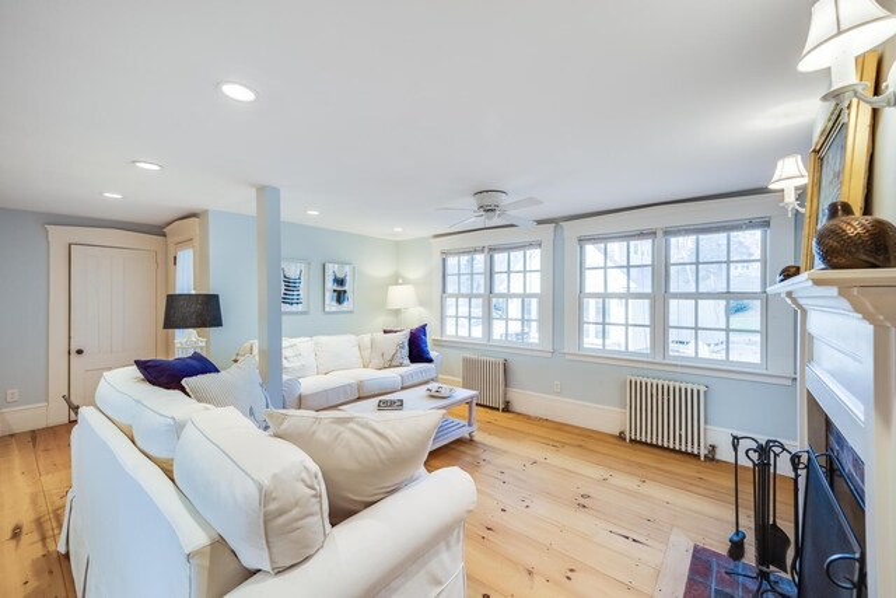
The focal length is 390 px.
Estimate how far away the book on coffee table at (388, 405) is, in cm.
312.5
